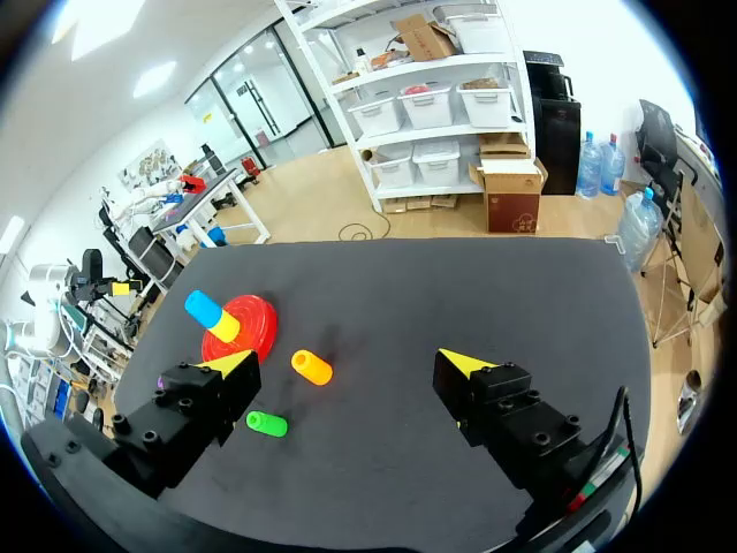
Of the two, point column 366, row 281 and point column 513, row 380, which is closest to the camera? point column 513, row 380
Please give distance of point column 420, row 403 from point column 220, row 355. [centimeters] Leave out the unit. 33.6
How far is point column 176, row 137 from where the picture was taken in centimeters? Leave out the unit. 278.0
